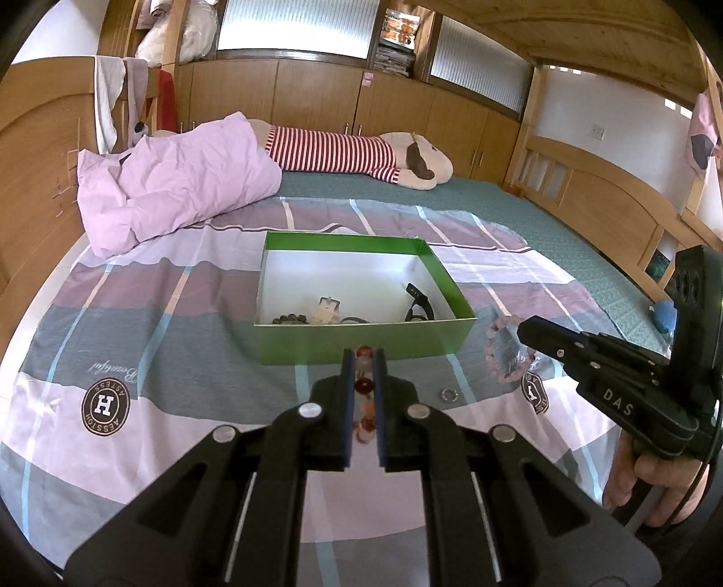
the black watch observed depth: 44.4 centimetres
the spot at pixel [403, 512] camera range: 19.6 centimetres
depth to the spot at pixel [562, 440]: 26.3 centimetres
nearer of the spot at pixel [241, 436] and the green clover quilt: not visible
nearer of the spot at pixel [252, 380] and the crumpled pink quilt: the spot at pixel [252, 380]
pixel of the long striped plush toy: [362, 153]
